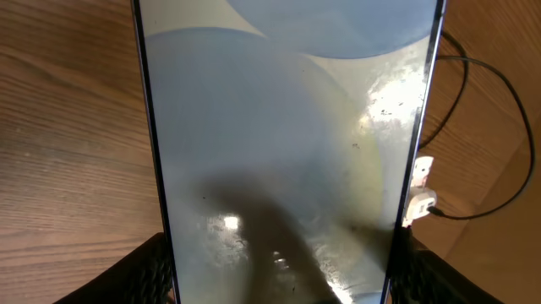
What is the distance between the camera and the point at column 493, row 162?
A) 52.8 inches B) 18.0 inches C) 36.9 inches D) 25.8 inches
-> D
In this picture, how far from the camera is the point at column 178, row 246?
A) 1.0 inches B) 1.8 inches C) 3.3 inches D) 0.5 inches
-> C
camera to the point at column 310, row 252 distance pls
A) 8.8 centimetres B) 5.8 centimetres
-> A
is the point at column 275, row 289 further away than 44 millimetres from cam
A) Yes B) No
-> A
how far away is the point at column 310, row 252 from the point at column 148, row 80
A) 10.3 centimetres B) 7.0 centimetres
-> B
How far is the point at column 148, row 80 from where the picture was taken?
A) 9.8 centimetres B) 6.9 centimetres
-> B
